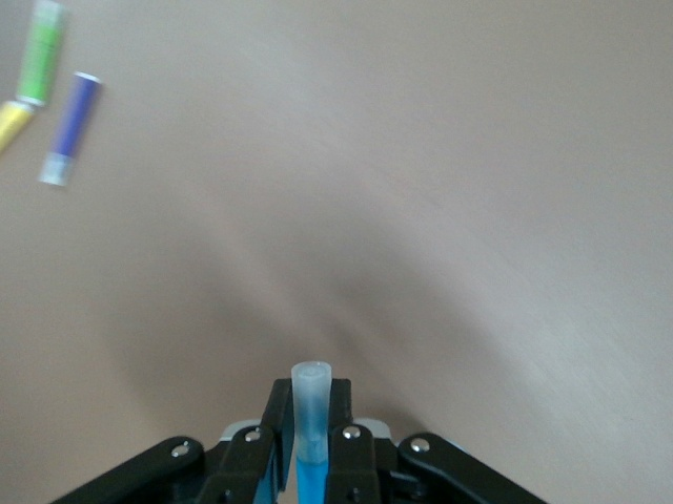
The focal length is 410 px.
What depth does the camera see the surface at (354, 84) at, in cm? approx. 36.4 centimetres
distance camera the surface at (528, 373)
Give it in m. approx. 0.287 metres
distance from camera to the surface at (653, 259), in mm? approx. 273 millimetres
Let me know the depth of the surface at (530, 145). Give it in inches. approx. 12.2 inches
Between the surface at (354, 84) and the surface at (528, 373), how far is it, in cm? approx. 27.7 centimetres
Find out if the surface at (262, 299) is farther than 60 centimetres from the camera no
